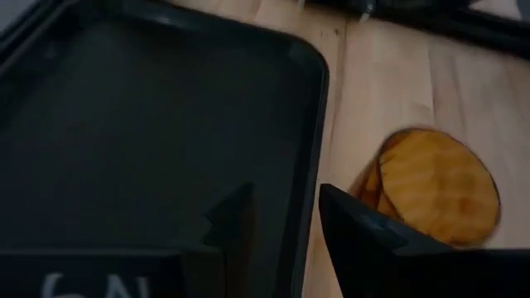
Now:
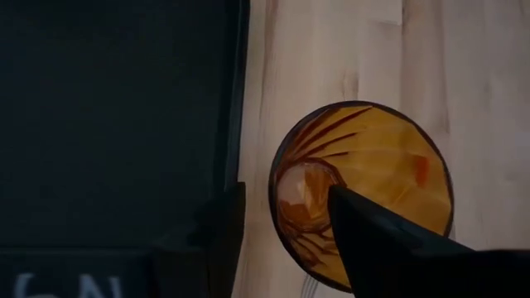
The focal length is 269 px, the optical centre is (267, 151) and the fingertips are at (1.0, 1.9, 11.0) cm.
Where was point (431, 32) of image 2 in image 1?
[455, 118]
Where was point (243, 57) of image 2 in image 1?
[322, 111]
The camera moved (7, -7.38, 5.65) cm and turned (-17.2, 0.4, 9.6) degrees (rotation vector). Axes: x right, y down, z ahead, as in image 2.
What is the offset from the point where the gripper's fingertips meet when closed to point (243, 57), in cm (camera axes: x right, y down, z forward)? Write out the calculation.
In image 1: (322, 111)
Lens distortion: small
Corrected for the turn = (322, 111) rotated by (17.2, -0.4, -9.6) degrees = (310, 12)
Disparity in x = 310 - 243 = 67 px
Pixels from centre = 310 - 267 = 43 px
Depth = (focal length * move right - pixels from centre * move ahead) / disparity = (269 * 7 - 43 * 5.65) / 67 = (1883 - 242.95) / 67 = 1640.05 / 67 = 24.5 cm
Right of the camera = (x - centre x) * depth / focal length = (243 - 267) * 24.5 / 269 = -2.2 cm
Down from the camera = (y - centre y) * depth / focal length = (57 - 151) * 24.5 / 269 = -8.6 cm
From the fingertips = (right, down, depth) - fingertips = (-2.2, -8.6, 24.5) - (1.0, 1.9, 11.0) = (-3.2, -10.5, 13.5) cm
Between the fingers? no
